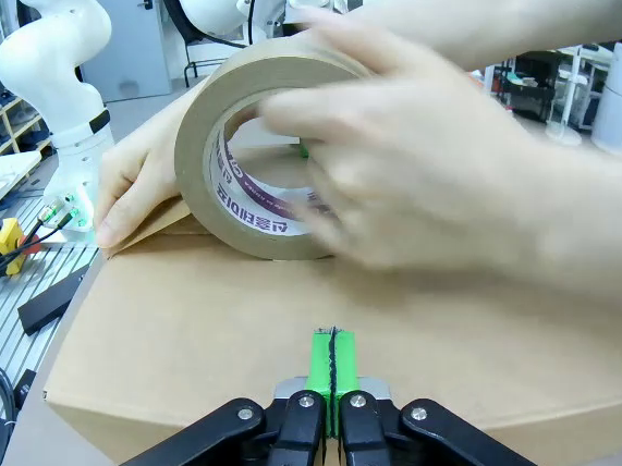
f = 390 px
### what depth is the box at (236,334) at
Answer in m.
0.175 metres

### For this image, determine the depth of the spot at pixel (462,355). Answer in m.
0.151 metres

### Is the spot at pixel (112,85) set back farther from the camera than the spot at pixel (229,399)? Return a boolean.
true

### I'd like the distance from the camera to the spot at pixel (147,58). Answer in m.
3.301 metres

